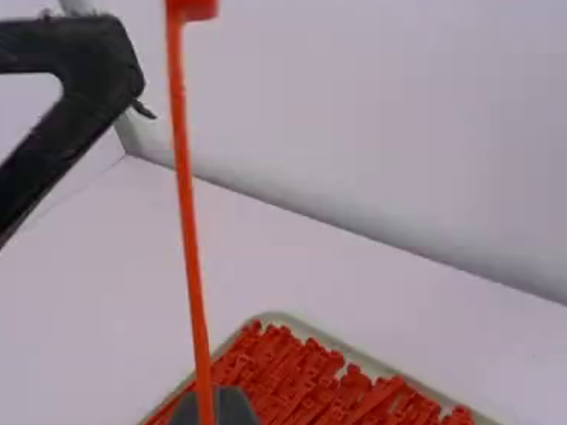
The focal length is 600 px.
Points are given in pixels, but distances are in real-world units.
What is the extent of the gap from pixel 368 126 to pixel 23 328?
0.42 m

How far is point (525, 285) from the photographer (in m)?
0.55

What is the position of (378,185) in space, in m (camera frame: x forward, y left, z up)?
(0.603, -0.092, 0.027)

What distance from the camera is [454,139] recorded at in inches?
20.32

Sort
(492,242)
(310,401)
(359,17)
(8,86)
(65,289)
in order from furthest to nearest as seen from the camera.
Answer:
(8,86) → (65,289) → (492,242) → (359,17) → (310,401)

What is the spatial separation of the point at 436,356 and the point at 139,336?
0.896 ft

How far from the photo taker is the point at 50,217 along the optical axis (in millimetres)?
787

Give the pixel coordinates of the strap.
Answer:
(186,215)

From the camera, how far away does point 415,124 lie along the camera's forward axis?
0.54 meters

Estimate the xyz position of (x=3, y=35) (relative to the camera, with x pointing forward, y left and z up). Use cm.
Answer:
(10.6, 5.3, 3.3)

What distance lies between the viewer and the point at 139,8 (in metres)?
0.68

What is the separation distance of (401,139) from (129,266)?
1.073 ft

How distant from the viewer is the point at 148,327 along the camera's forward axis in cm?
57.8

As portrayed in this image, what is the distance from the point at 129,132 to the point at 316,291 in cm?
43.2

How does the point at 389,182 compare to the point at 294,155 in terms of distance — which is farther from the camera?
the point at 294,155

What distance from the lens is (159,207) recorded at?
0.75m

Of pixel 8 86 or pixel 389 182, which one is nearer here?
pixel 389 182

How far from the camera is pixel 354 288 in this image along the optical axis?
0.57 metres
